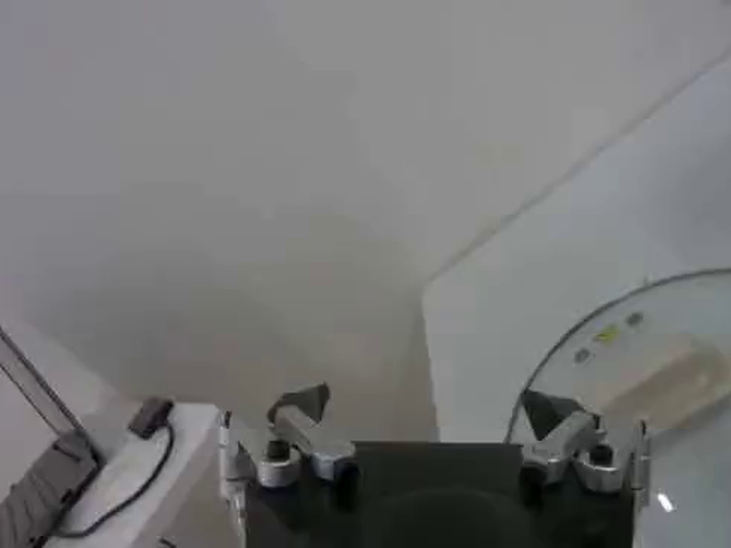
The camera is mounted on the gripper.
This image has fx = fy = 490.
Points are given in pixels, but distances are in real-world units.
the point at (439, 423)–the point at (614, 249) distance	26.3cm
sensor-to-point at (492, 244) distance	70.3cm
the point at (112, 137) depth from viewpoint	68.3cm
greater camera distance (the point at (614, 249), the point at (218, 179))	the point at (218, 179)
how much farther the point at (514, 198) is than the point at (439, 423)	17.3cm
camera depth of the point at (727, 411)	30.5cm
